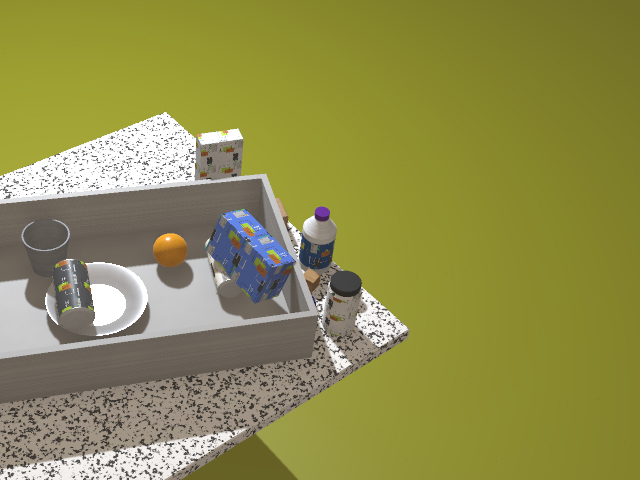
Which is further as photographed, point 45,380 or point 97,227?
point 97,227

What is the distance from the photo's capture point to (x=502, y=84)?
408.3 centimetres

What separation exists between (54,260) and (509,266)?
5.747 ft

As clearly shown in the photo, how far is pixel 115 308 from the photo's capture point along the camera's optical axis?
1.974m

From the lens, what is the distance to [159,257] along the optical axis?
2035 millimetres

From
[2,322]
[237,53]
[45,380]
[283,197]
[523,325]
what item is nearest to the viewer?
[45,380]

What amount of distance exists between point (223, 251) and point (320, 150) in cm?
170.0

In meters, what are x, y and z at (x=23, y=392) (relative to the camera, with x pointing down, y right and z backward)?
(0.265, -0.516, -1.791)

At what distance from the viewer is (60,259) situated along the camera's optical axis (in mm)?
1994

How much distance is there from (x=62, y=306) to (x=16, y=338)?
0.378 feet

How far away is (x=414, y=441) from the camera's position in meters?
2.784

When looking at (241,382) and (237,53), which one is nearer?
(241,382)

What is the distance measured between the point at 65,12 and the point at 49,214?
228.7 centimetres

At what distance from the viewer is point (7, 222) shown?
6.628 feet

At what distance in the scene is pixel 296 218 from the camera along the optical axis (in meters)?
3.377

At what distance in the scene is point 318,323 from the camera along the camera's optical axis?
2.014 metres

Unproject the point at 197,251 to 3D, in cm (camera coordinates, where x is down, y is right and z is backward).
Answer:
(2.4, -25.2, -211.6)

